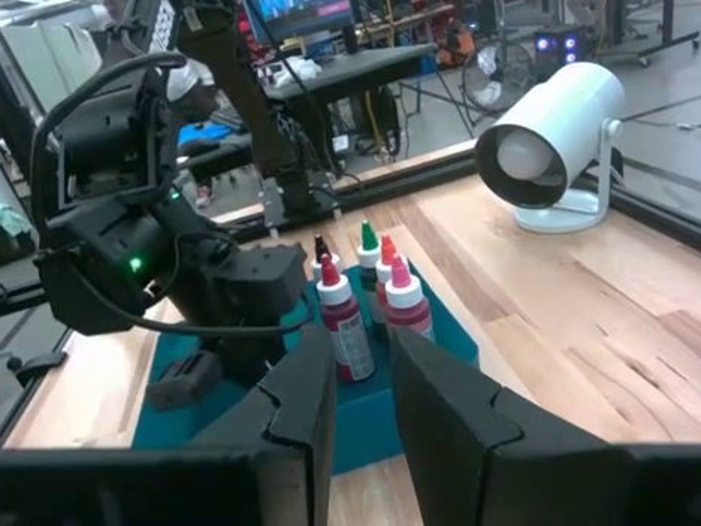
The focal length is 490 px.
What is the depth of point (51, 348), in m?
0.66
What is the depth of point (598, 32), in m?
3.90
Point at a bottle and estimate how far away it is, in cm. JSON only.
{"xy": [338, 302], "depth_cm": 39.8}
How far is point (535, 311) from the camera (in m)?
0.46
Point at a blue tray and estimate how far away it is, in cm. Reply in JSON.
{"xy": [365, 429], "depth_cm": 33.5}
